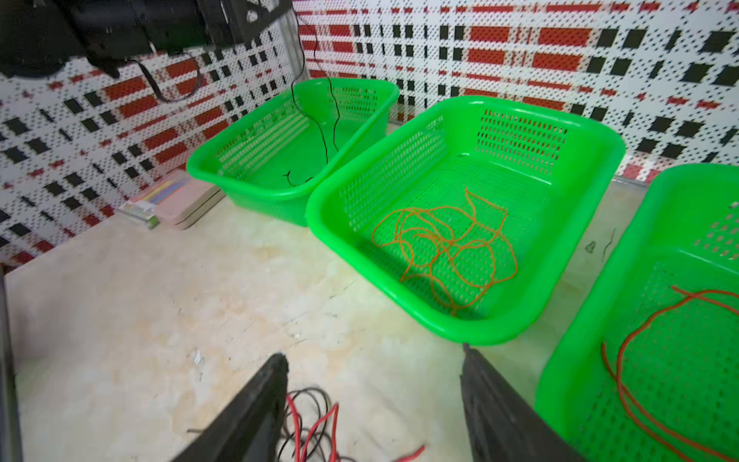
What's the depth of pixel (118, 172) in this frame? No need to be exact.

55 centimeters

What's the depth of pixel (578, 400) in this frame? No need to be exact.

23 centimeters

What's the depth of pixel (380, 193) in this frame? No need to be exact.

40 centimeters

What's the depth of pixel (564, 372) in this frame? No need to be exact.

17 centimeters

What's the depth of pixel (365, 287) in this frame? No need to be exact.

34 centimeters

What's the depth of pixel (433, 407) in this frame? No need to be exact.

25 centimeters

